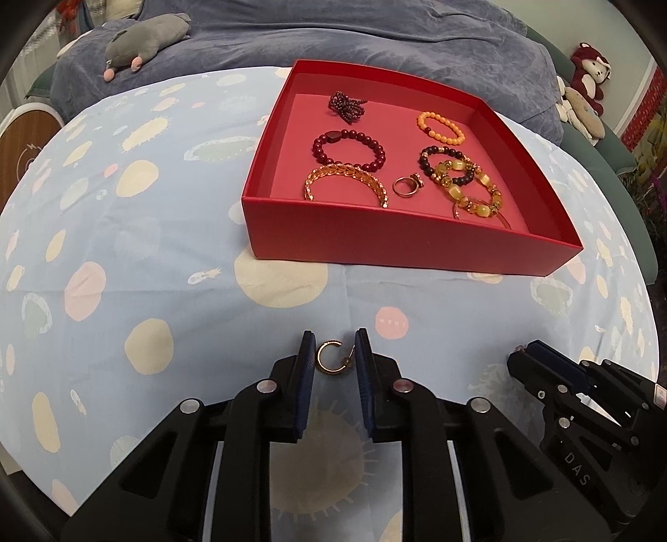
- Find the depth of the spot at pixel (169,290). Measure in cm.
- Estimated at 12.9 cm.
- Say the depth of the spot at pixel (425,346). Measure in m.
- I'd estimate 0.135 m.
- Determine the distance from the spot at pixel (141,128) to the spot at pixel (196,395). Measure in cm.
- Estimated: 30.1 cm.
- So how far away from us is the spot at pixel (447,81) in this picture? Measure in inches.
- It's roughly 25.1 in from the lens.
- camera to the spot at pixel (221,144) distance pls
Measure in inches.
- Roughly 7.7 in.
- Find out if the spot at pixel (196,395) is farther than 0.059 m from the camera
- yes
